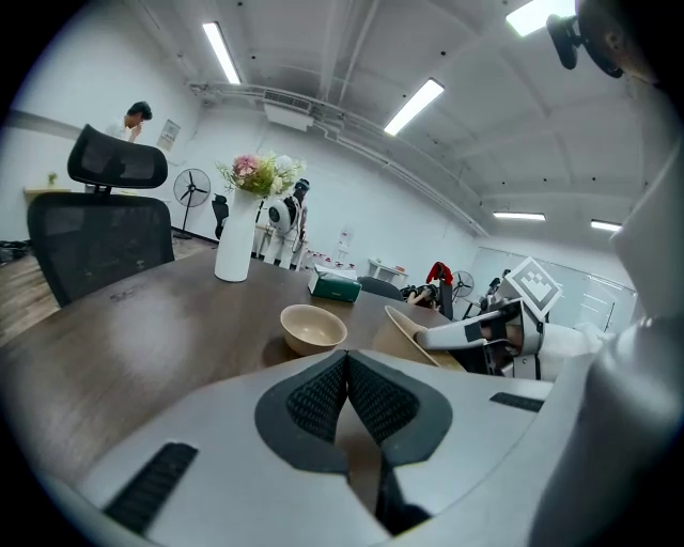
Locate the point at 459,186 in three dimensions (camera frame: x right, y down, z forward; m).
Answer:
(2.870, -2.130, 3.214)

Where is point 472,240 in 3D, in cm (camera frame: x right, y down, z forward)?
(387.0, -93.8, 401.3)

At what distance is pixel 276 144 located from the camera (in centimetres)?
264.7

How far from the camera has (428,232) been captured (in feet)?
12.065

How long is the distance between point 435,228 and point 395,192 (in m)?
1.378

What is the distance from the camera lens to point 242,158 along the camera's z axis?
0.267 m

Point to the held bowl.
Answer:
(409, 337)

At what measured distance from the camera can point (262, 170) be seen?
0.965ft

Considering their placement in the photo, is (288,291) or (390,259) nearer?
(288,291)

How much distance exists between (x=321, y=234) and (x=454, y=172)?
358.7cm

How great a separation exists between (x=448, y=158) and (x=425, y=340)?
4.395 m

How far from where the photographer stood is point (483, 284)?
3607 mm

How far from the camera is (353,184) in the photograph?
3145 millimetres

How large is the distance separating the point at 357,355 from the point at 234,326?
244 mm

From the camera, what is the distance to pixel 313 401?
0.226ft

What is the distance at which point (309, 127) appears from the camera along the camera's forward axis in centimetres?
257.2

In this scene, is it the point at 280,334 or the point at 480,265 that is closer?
the point at 280,334
